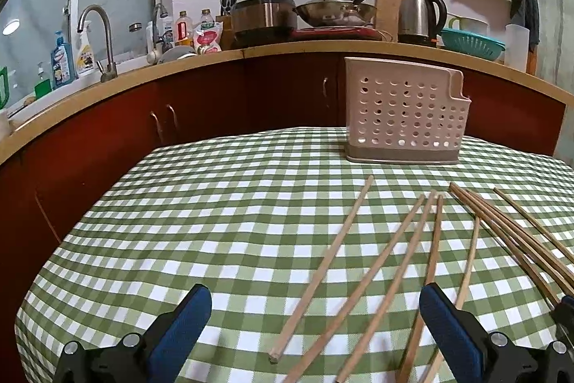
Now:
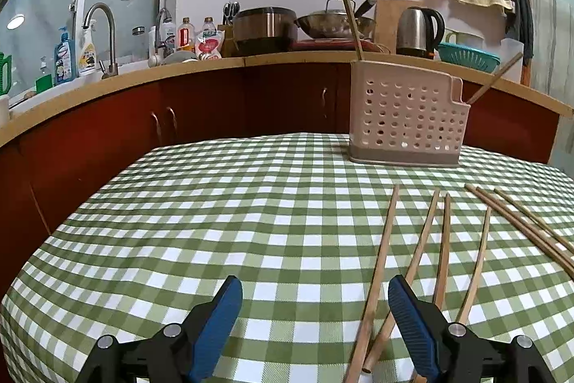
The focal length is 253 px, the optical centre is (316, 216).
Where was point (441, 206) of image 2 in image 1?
[434, 209]
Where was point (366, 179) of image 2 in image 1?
[361, 180]
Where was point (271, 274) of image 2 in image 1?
[262, 288]
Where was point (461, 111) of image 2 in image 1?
[461, 107]
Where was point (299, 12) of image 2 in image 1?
[297, 0]
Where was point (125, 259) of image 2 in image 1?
[129, 272]
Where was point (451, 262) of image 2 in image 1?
[438, 273]
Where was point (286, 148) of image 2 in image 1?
[283, 147]
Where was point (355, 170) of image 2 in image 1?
[351, 171]
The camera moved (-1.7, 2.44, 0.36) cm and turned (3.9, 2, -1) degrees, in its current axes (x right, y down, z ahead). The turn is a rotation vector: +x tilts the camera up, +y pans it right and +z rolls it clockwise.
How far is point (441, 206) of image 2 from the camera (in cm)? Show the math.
Same point in image 1: (434, 209)
Lens distortion: too large to triangulate
Depth ~ 26.0 cm
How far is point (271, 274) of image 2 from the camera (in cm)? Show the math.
Same point in image 1: (262, 288)
Lens distortion: small
Corrected for the turn = (262, 288) rotated by (-3.9, -2, 1) degrees = (250, 307)
Parallax in y = 307 - 274 = 33 px
Pixels from centre = 307 - 216 = 91 px
Depth = (focal length * move down - pixels from centre * move ahead) / parallax = (253 * 2.44 - 91 * 0.36) / 33 = (617.32 - 32.76) / 33 = 584.56 / 33 = 17.7 cm
